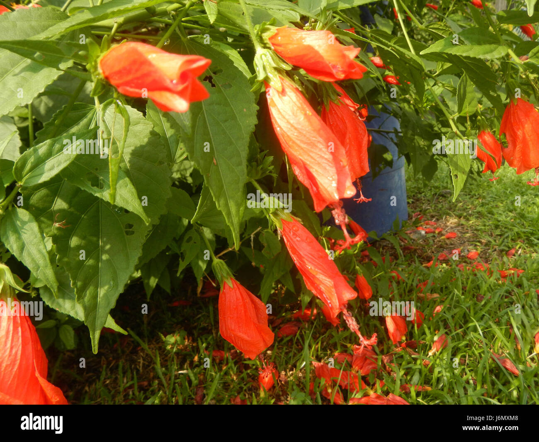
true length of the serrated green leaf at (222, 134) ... 10 centimetres
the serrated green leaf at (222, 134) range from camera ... 33 centimetres
